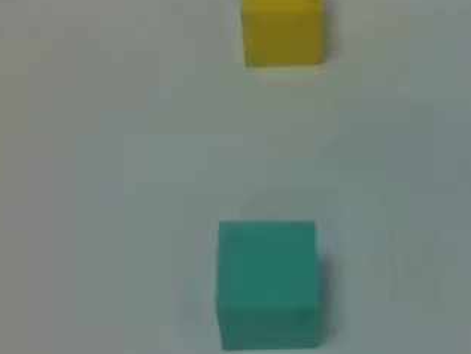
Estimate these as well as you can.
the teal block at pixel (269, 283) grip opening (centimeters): 4.1
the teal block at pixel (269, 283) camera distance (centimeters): 35.8
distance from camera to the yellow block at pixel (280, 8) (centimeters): 44.5
